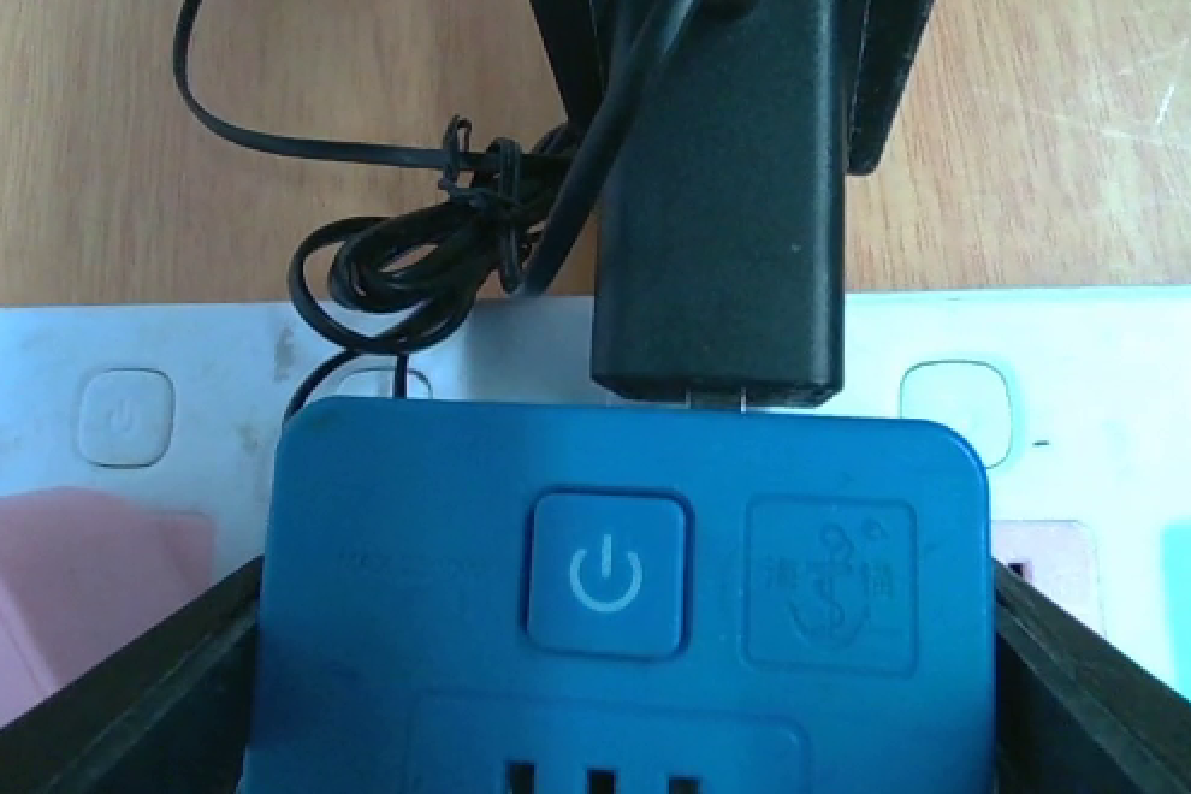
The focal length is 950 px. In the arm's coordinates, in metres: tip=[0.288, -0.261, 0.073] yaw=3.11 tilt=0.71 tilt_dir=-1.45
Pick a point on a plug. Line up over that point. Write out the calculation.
Plug: at (723, 164)
Going straight down, the gripper lands at: (619, 610)
Error right in the picture ≈ 0.012 m
Error up in the picture ≈ 0.043 m
Picture right, in the arm's axes = (cos(yaw), sin(yaw)) = (cos(3.11), sin(3.11)) = (-1.000, 0.032)
Picture up, in the arm's axes = (-sin(yaw), cos(yaw)) = (-0.032, -1.000)
Move = error right × picture right + error up × picture up = 0.012 × (-1.000, 0.032) + 0.043 × (-0.032, -1.000) = (-0.013, -0.043) m
New position = tip + move = (0.288, -0.261) + (-0.013, -0.043) = (0.275, -0.304) m
Length of the move = √((-0.013)² + (-0.043)²) = 0.045 m
Lined up before the move (within 0.02 m)? 0.045 ≥ 0.02, so no
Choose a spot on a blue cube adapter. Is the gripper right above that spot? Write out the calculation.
Blue cube adapter: at (621, 597)
Going straight down, the gripper lands at: (619, 610)
Error right in the picture ≈ 0.004 m
Error up in the picture ≈ 0.004 m
Picture right, in the arm's axes = (cos(yaw), sin(yaw)) = (cos(3.11), sin(3.11)) = (-1.000, 0.032)
Picture up, in the arm's axes = (-sin(yaw), cos(yaw)) = (-0.032, -1.000)
Move = error right × picture right + error up × picture up = 0.004 × (-1.000, 0.032) + 0.004 × (-0.032, -1.000) = (-0.004, -0.004) m
New position = tip + move = (0.288, -0.261) + (-0.004, -0.004) = (0.284, -0.265) m
Length of the move = √((-0.004)² + (-0.004)²) = 0.006 m
Lined up (within 0.02 m)? 0.006 < 0.02, so yes
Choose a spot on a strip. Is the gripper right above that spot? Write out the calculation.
Strip: at (1103, 405)
Going straight down, the gripper lands at: (619, 610)
Error right in the picture ≈ 0.063 m
Error up in the picture ≈ 0.025 m
Picture right, in the arm's axes = (cos(yaw), sin(yaw)) = (cos(3.11), sin(3.11)) = (-1.000, 0.032)
Picture up, in the arm's axes = (-sin(yaw), cos(yaw)) = (-0.032, -1.000)
Move = error right × picture right + error up × picture up = 0.063 × (-1.000, 0.032) + 0.025 × (-0.032, -1.000) = (-0.064, -0.023) m
New position = tip + move = (0.288, -0.261) + (-0.064, -0.023) = (0.224, -0.284) m
Length of the move = √((-0.064)² + (-0.023)²) = 0.068 m
Lined up (within 0.02 m)? 0.068 ≥ 0.02, so no
